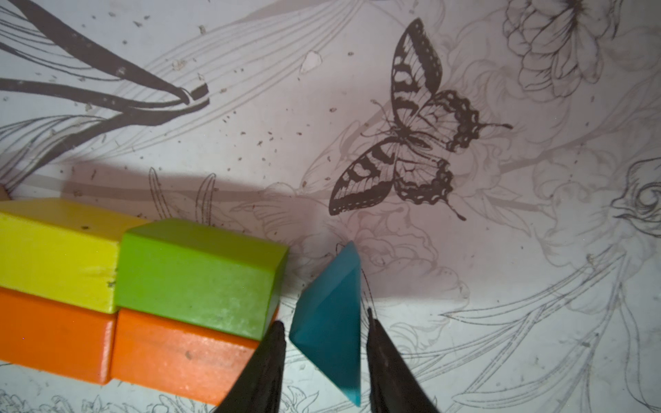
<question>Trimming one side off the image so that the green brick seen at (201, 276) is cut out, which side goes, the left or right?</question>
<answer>left</answer>
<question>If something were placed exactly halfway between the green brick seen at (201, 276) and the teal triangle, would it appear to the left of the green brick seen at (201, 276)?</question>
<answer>no</answer>
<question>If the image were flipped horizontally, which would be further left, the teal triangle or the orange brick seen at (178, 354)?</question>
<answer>the teal triangle</answer>
